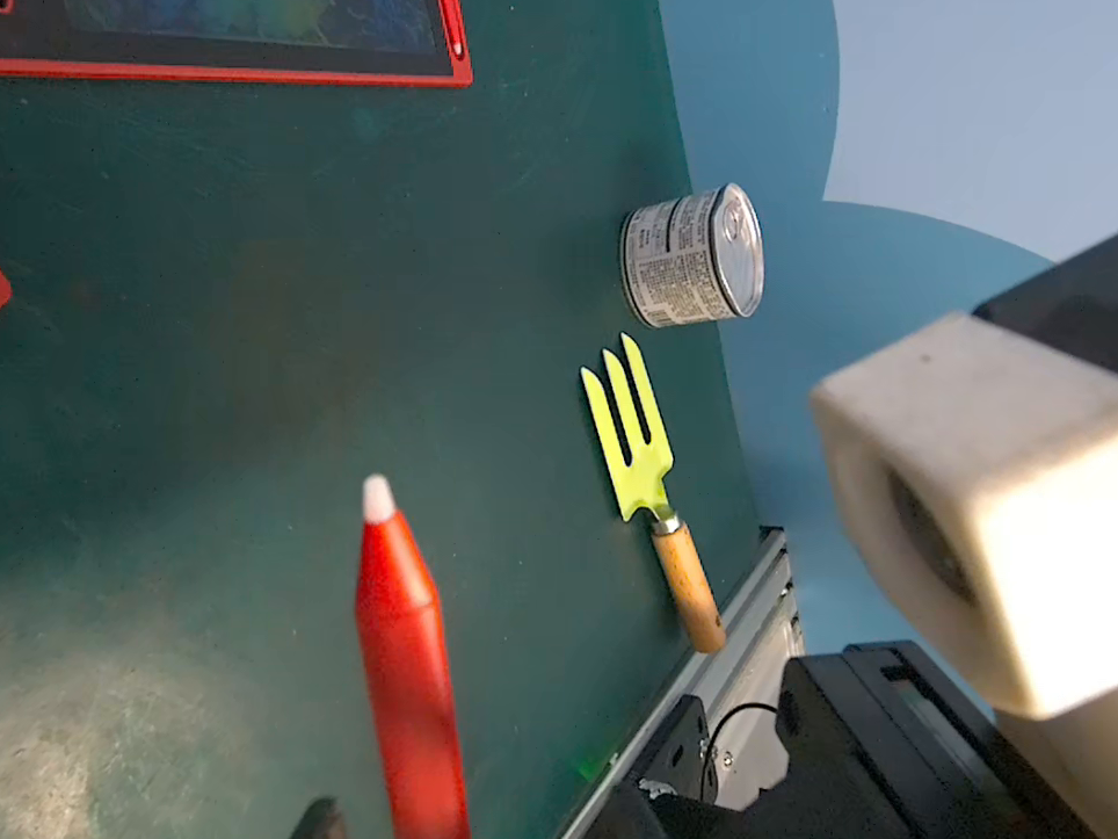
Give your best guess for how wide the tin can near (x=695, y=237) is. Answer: Roughly 3.5 inches
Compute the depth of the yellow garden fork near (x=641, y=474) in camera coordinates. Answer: Roughly 18.1 inches
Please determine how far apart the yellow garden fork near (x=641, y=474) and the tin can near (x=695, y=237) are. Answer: Roughly 5.2 inches
